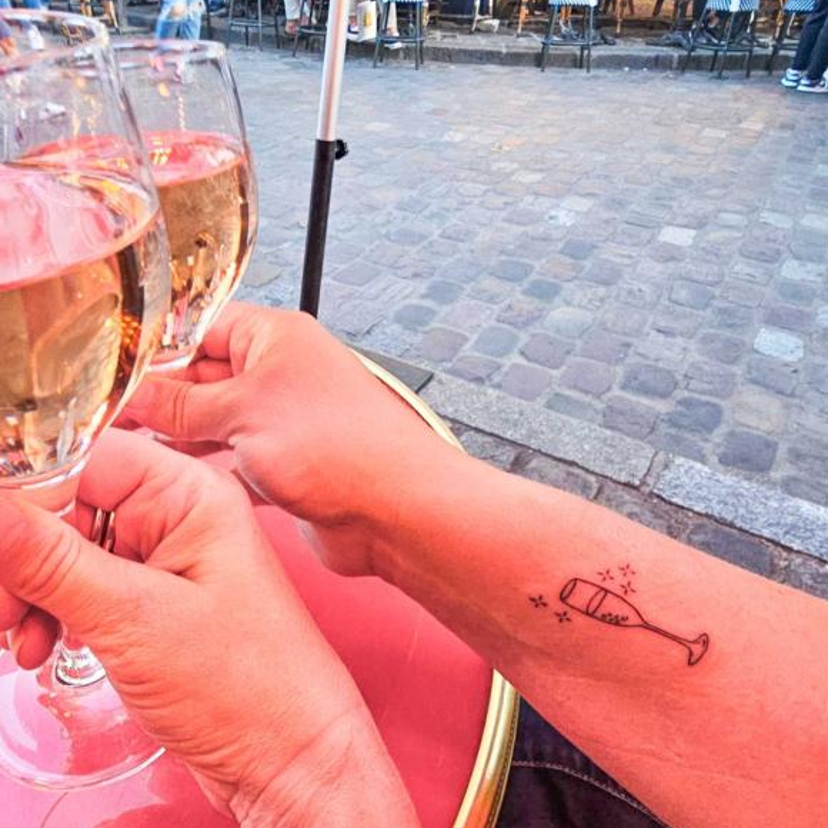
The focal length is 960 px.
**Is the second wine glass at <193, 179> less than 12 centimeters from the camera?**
no

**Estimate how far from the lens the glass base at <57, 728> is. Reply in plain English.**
The depth at the glass base at <57, 728> is 27.6 centimeters.

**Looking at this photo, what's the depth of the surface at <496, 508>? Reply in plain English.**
From where the picture was taken, the surface at <496, 508> is about 30.2 centimeters away.

